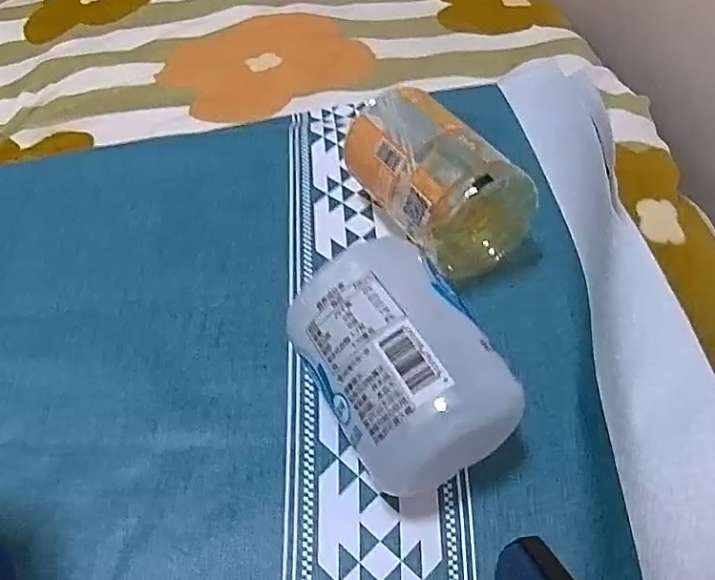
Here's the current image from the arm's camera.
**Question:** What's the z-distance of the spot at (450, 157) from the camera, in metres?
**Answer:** 0.250 metres.

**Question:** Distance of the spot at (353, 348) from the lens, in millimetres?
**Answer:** 192 millimetres.

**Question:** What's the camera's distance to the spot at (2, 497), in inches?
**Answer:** 8.1 inches.

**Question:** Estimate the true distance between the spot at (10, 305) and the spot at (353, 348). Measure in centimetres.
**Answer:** 20.0 centimetres.

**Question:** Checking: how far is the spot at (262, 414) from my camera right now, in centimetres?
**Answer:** 23.5 centimetres.

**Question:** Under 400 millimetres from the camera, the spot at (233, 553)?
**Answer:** Yes.

